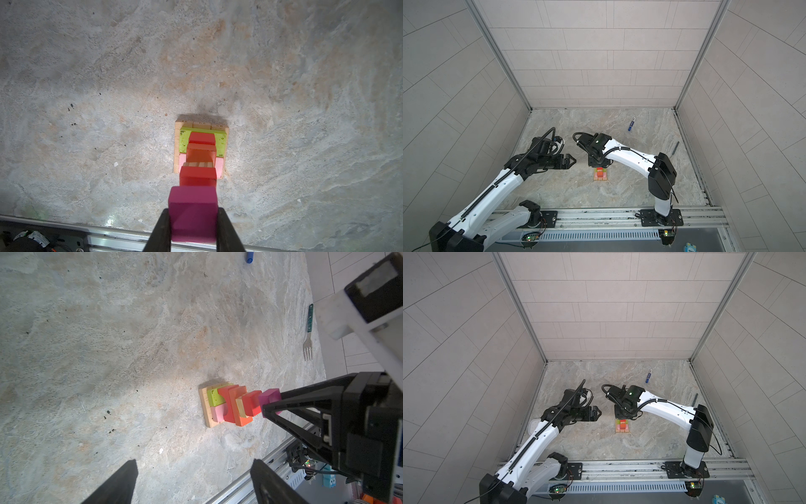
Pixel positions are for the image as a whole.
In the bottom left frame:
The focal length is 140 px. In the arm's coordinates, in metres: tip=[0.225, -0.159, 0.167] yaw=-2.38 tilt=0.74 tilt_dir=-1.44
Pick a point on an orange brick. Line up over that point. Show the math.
Orange brick: at (242, 421)
Spot straight below the gripper: (146, 429)
Error right in the picture ~ 0.140 m
Error up in the picture ~ 0.011 m
Picture right, in the arm's axes = (cos(yaw), sin(yaw)) = (cos(-2.38), sin(-2.38)) = (-0.724, -0.690)
Picture up, in the arm's axes = (-sin(yaw), cos(yaw)) = (0.690, -0.724)
Move = error right * picture right + error up * picture up = 0.140 * (-0.724, -0.690) + 0.011 * (0.690, -0.724) = (-0.094, -0.105) m
Target = tip + move = (0.225, -0.159) + (-0.094, -0.105) = (0.131, -0.264) m
Length of the move = sqrt((-0.094)**2 + (-0.105)**2) = 0.141 m
Lined up before the move (within 0.02 m)? 0.141 >= 0.02, so no
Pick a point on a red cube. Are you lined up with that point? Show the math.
Red cube: at (251, 402)
Spot straight below the gripper: (146, 429)
Error right in the picture ~ 0.127 m
Error up in the picture ~ 0.041 m
Picture right, in the arm's axes = (cos(yaw), sin(yaw)) = (cos(-2.38), sin(-2.38)) = (-0.724, -0.690)
Picture up, in the arm's axes = (-sin(yaw), cos(yaw)) = (0.690, -0.724)
Move = error right * picture right + error up * picture up = 0.127 * (-0.724, -0.690) + 0.041 * (0.690, -0.724) = (-0.064, -0.117) m
Target = tip + move = (0.225, -0.159) + (-0.064, -0.117) = (0.161, -0.276) m
Length of the move = sqrt((-0.064)**2 + (-0.117)**2) = 0.133 m
Lined up (within 0.02 m)? 0.133 >= 0.02, so no
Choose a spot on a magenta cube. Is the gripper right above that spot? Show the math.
Magenta cube: at (269, 397)
Spot straight below the gripper: (146, 429)
Error right in the picture ~ 0.130 m
Error up in the picture ~ 0.047 m
Picture right, in the arm's axes = (cos(yaw), sin(yaw)) = (cos(-2.38), sin(-2.38)) = (-0.724, -0.690)
Picture up, in the arm's axes = (-sin(yaw), cos(yaw)) = (0.690, -0.724)
Move = error right * picture right + error up * picture up = 0.130 * (-0.724, -0.690) + 0.047 * (0.690, -0.724) = (-0.062, -0.124) m
Target = tip + move = (0.225, -0.159) + (-0.062, -0.124) = (0.163, -0.283) m
Length of the move = sqrt((-0.062)**2 + (-0.124)**2) = 0.139 m
Lined up (within 0.02 m)? 0.139 >= 0.02, so no
